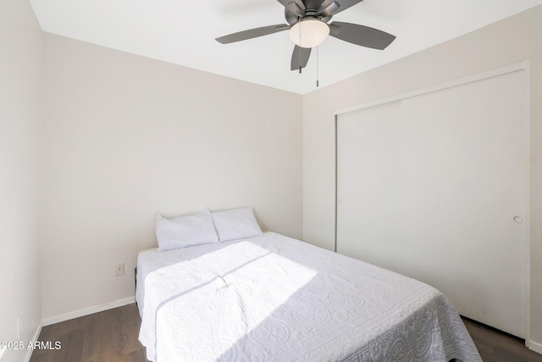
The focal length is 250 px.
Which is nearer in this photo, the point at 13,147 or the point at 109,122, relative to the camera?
the point at 13,147

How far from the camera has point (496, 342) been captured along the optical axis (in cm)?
187

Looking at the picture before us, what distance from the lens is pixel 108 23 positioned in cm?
192

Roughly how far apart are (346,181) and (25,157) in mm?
2966

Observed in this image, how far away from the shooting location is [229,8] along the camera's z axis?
1.74 metres

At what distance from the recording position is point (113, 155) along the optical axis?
7.58 feet

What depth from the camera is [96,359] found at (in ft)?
5.47

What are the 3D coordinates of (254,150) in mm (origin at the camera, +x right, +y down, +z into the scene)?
(-212, -392, 3230)

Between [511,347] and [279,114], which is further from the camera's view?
[279,114]

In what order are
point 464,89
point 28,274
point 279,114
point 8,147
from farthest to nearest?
1. point 279,114
2. point 464,89
3. point 28,274
4. point 8,147

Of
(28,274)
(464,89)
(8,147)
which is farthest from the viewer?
(464,89)

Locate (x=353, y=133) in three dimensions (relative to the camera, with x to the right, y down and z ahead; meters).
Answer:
(1.01, -0.58, 3.06)

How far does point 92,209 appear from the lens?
2225mm

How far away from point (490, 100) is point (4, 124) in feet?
10.5

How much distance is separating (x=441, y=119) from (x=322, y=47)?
1.26 meters

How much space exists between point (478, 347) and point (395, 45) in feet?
8.22

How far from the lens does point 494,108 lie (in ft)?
6.47

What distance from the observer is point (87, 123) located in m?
2.20

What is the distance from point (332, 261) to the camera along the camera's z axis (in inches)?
80.0

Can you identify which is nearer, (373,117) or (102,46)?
(102,46)

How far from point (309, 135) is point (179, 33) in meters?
2.09

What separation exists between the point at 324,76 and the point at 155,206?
7.85 ft

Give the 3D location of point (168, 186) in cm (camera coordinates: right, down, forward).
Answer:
(-105, 6, 259)
